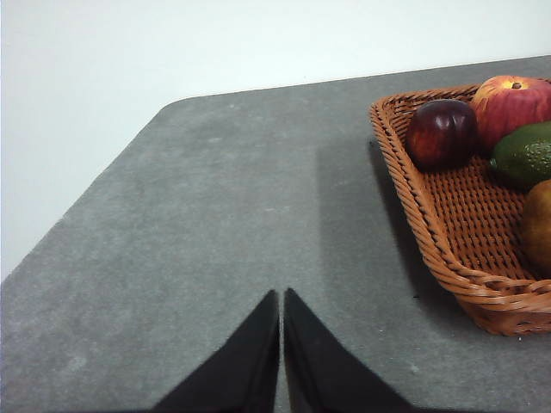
nearest pick (the spot at (x=182, y=215), the spot at (x=451, y=359)) = the spot at (x=451, y=359)
the spot at (x=88, y=354) depth from viewpoint = 26.1 cm
more remote of the spot at (x=165, y=202) and the spot at (x=25, y=141) = the spot at (x=25, y=141)
the spot at (x=199, y=346) range from camera = 25.5 cm
the spot at (x=182, y=215) to the spot at (x=199, y=346) dist = 16.4 cm
the spot at (x=435, y=354) depth = 22.8 cm
est. distance the spot at (x=88, y=354) to the spot at (x=435, y=354) = 22.0 cm
